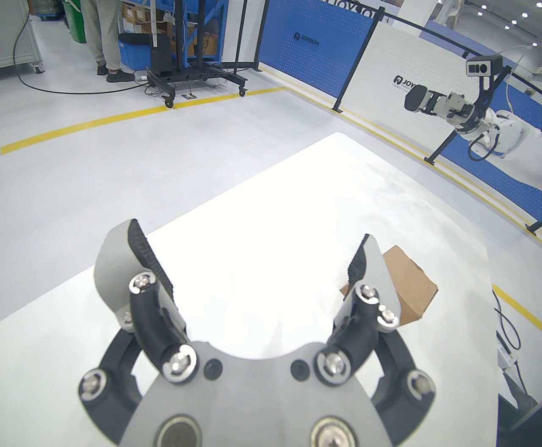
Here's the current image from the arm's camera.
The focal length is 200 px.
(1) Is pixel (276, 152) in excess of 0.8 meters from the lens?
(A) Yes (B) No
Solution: (A) Yes
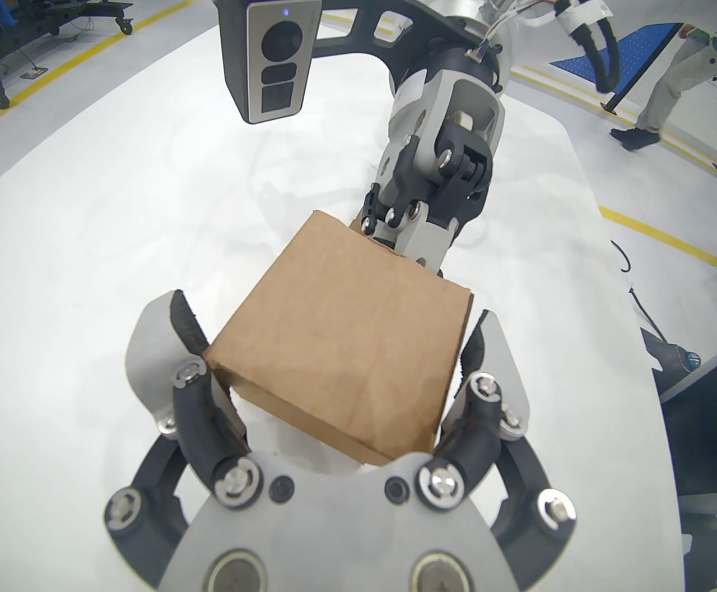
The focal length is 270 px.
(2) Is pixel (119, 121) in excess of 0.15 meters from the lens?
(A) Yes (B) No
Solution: (A) Yes
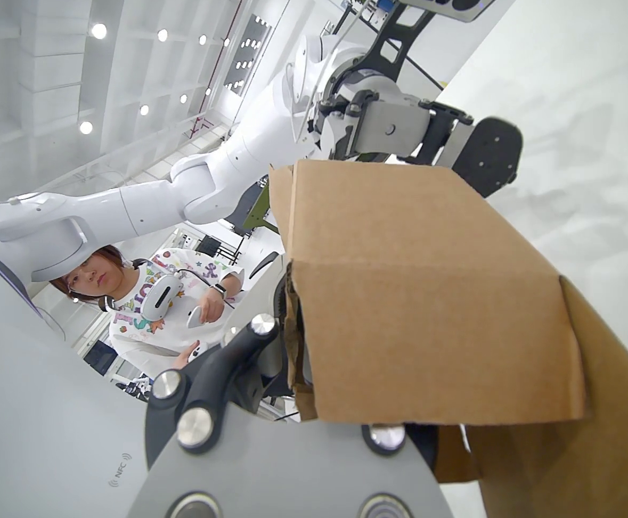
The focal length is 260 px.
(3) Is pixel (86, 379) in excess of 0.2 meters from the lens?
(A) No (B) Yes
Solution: (B) Yes
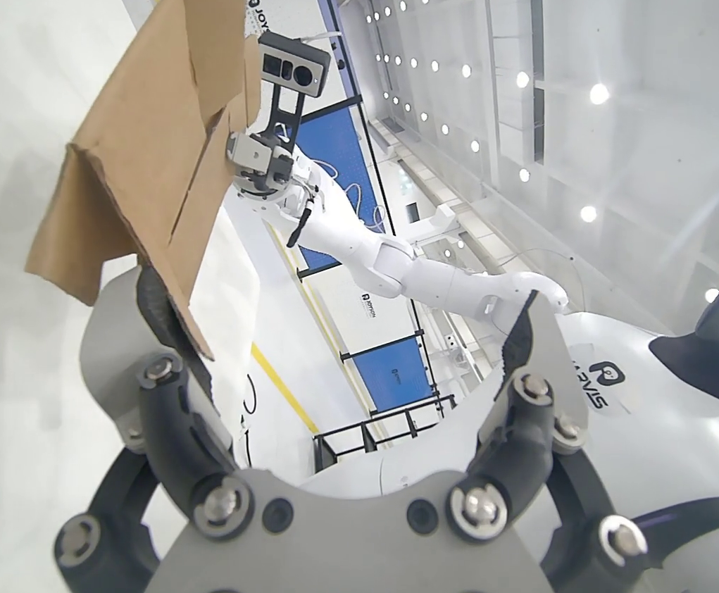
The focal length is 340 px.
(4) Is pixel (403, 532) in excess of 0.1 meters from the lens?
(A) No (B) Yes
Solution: (A) No
